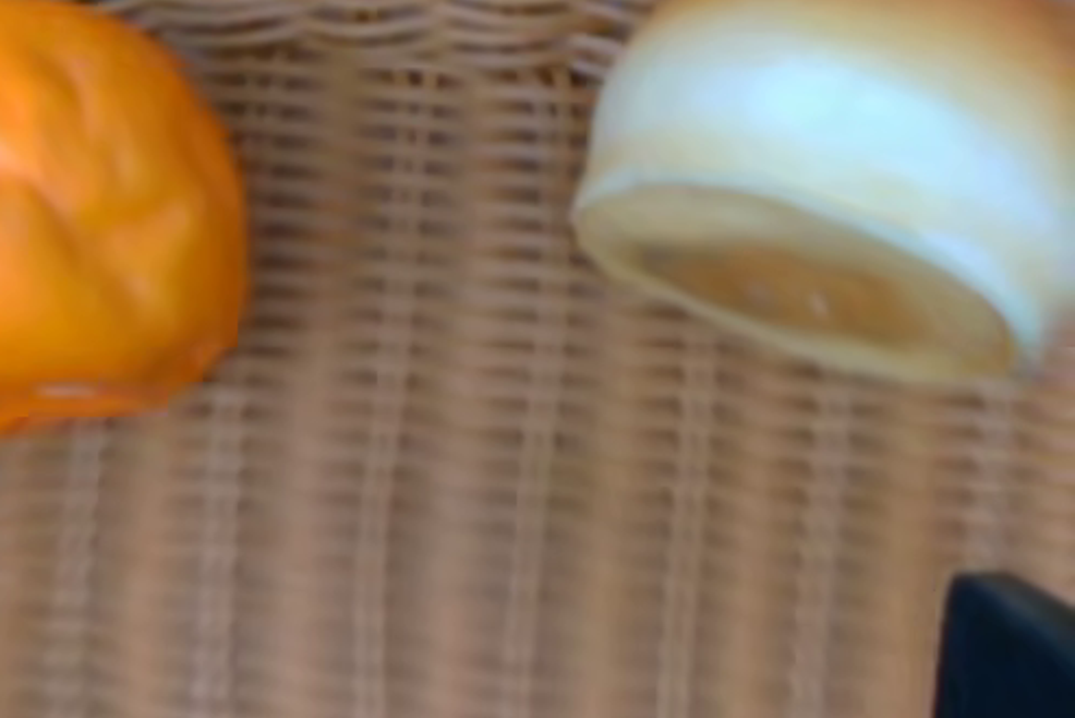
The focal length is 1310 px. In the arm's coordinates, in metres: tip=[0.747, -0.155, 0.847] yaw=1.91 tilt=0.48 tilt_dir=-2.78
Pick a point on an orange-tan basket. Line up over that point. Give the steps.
Orange-tan basket: at (400, 511)
Spot straight below the gripper: (409, 554)
Offset right in the picture ~ -0.002 m
Offset up in the picture ~ 0.007 m
Picture right, in the arm's axes = (cos(yaw), sin(yaw)) = (cos(1.91), sin(1.91)) = (-0.333, 0.943)
Picture up, in the arm's axes = (-sin(yaw), cos(yaw)) = (-0.943, -0.333)
Move = offset right * picture right + offset up * picture up = -0.002 * (-0.333, 0.943) + 0.007 * (-0.943, -0.333) = (-0.006, -0.004) m
Goal = tip + move = (0.747, -0.155) + (-0.006, -0.004) = (0.741, -0.159) m
Distance to move = sqrt((-0.006)**2 + (-0.004)**2) = 0.007 m
Lined up already (within 0.02 m)? 0.007 < 0.02, so yes
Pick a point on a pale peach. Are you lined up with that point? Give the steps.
Pale peach: at (836, 149)
Spot straight below the gripper: (409, 554)
Offset right in the picture ~ 0.052 m
Offset up in the picture ~ 0.054 m
Picture right, in the arm's axes = (cos(yaw), sin(yaw)) = (cos(1.91), sin(1.91)) = (-0.333, 0.943)
Picture up, in the arm's axes = (-sin(yaw), cos(yaw)) = (-0.943, -0.333)
Move = offset right * picture right + offset up * picture up = 0.052 * (-0.333, 0.943) + 0.054 * (-0.943, -0.333) = (-0.068, 0.031) m
Goal = tip + move = (0.747, -0.155) + (-0.068, 0.031) = (0.679, -0.124) m
Distance to move = sqrt((-0.068)**2 + 0.031**2) = 0.075 m
Lined up (within 0.02 m)? 0.075 >= 0.02, so no
